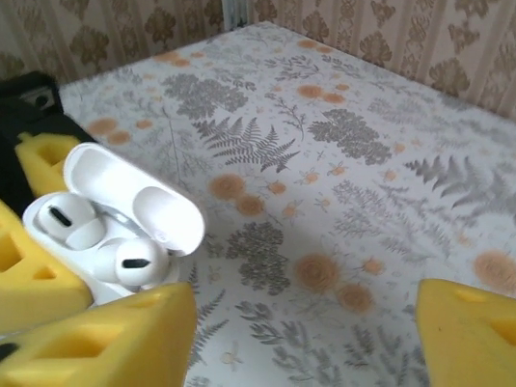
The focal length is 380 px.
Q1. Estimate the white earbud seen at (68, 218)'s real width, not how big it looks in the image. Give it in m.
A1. 0.021 m

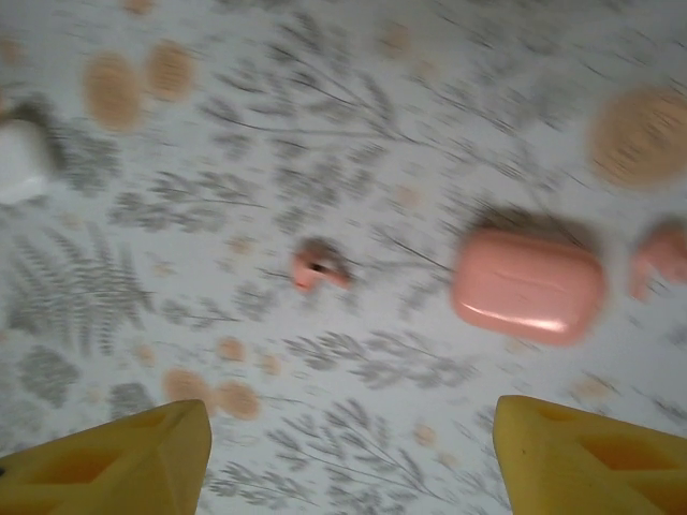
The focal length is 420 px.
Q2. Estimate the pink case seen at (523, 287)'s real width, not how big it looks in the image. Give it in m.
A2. 0.058 m

